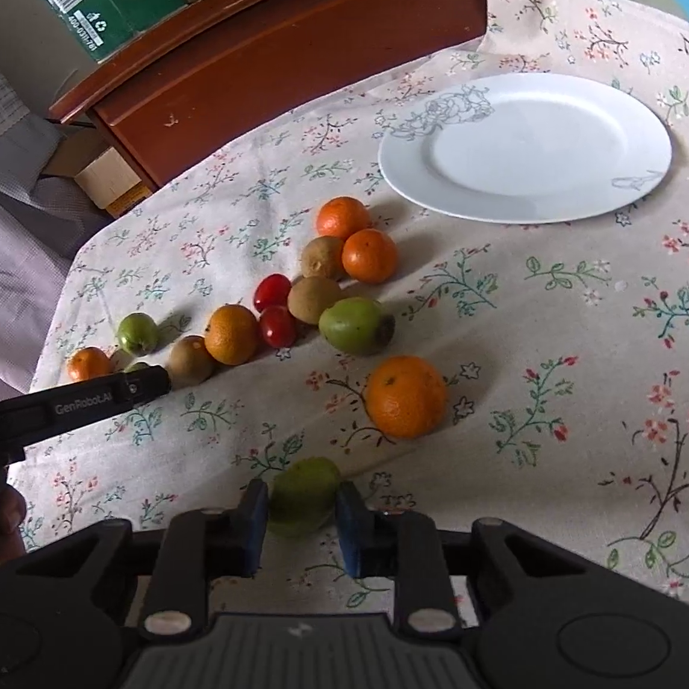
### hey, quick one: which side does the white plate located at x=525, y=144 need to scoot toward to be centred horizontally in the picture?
Left

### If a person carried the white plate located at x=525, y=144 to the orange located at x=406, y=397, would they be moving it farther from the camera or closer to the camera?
Closer

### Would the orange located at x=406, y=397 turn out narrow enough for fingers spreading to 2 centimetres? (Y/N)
N

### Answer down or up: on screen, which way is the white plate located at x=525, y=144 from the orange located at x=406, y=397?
Up

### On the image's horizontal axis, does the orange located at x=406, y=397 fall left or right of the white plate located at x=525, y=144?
Left

